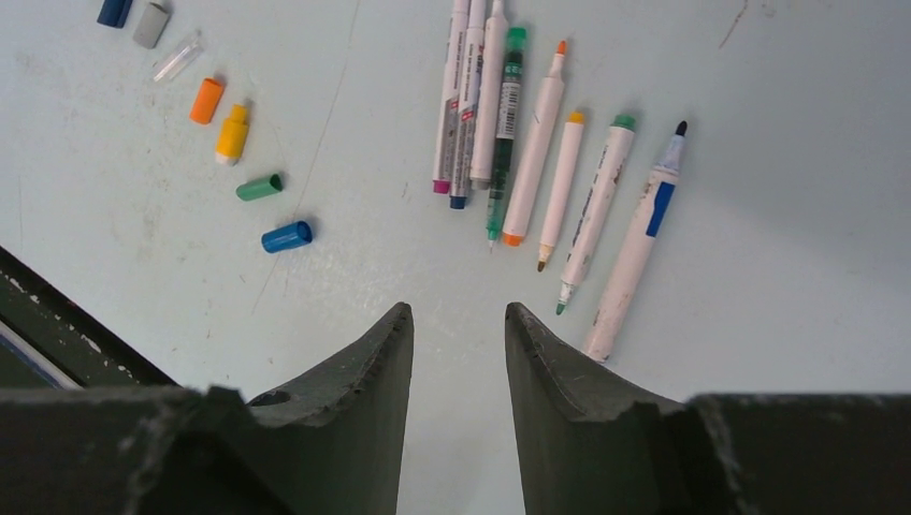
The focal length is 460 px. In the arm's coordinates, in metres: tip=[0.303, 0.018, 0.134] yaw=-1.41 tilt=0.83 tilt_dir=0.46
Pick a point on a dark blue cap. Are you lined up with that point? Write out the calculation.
Dark blue cap: pixel (292, 236)
Where the gripper would land if it went straight down: (527, 267)
Error right in the image ≈ -0.151 m
Error up in the image ≈ 0.017 m
Image right, in the arm's axes = (cos(yaw), sin(yaw)) = (cos(-1.41), sin(-1.41)) = (0.160, -0.987)
Image up, in the arm's axes = (-sin(yaw), cos(yaw)) = (0.987, 0.160)
Move = error right * image right + error up * image up = -0.151 * (0.160, -0.987) + 0.017 * (0.987, 0.160) = (-0.007, 0.152) m
Target = tip + move = (0.303, 0.018) + (-0.007, 0.152) = (0.296, 0.170) m
Length of the move = sqrt((-0.007)^2 + 0.152^2) = 0.152 m
Lined up (within 0.02 m)? 0.152 >= 0.02, so no
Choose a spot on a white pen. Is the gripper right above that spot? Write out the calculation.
White pen: pixel (615, 152)
Where the gripper would land if it went straight down: (527, 267)
Error right in the image ≈ 0.048 m
Error up in the image ≈ 0.062 m
Image right, in the arm's axes = (cos(yaw), sin(yaw)) = (cos(-1.41), sin(-1.41)) = (0.160, -0.987)
Image up, in the arm's axes = (-sin(yaw), cos(yaw)) = (0.987, 0.160)
Move = error right * image right + error up * image up = 0.048 * (0.160, -0.987) + 0.062 * (0.987, 0.160) = (0.069, -0.037) m
Target = tip + move = (0.303, 0.018) + (0.069, -0.037) = (0.372, -0.019) m
Length of the move = sqrt(0.069^2 + (-0.037)^2) = 0.078 m
Lined up (within 0.02 m)? 0.078 >= 0.02, so no
